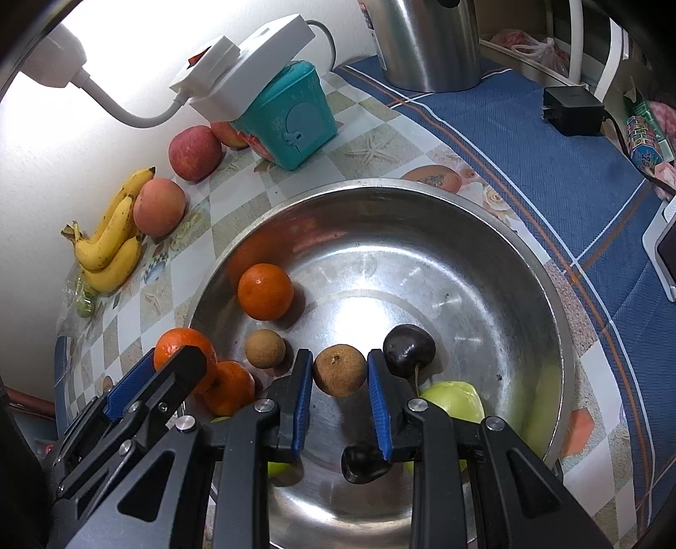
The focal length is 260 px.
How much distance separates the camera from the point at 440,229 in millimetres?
138

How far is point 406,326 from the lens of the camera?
0.13m

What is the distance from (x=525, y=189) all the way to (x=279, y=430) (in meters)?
0.21

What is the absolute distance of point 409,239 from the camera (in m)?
0.15

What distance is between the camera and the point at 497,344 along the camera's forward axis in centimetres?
12.1

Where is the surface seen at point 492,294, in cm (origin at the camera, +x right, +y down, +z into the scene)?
(8.6, 0.2, 12.5)

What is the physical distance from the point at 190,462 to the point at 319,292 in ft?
0.43

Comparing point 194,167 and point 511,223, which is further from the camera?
point 194,167

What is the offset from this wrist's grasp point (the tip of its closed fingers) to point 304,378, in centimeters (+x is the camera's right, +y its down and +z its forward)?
(-1.4, -0.2, -3.1)

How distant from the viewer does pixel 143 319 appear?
235 millimetres

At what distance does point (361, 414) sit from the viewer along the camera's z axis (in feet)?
0.45

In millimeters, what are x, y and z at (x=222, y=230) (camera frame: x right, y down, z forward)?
(-109, -57, 227)

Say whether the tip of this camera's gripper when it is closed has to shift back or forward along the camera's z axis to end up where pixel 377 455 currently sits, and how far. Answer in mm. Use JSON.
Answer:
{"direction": "back", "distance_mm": 20}

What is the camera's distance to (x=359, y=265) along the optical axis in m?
0.17

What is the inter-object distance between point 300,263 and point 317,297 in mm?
29

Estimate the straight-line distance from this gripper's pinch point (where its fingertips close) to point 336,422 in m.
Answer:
0.04

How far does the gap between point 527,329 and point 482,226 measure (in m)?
0.06

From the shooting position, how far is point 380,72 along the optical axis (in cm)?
25.3

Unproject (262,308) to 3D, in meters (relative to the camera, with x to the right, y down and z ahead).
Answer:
(-0.045, 0.011, 0.153)

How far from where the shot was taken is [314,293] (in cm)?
17.2

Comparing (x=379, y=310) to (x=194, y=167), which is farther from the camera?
(x=194, y=167)

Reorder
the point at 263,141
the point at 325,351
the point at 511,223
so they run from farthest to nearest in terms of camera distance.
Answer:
the point at 263,141, the point at 511,223, the point at 325,351

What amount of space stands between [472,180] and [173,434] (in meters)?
0.22

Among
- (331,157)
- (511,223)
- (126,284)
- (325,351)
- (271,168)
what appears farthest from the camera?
(126,284)

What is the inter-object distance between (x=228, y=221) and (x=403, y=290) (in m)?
0.18

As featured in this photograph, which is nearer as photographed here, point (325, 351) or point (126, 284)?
point (325, 351)

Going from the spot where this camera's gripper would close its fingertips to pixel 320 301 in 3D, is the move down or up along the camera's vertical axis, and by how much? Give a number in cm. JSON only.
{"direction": "up", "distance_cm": 2.9}
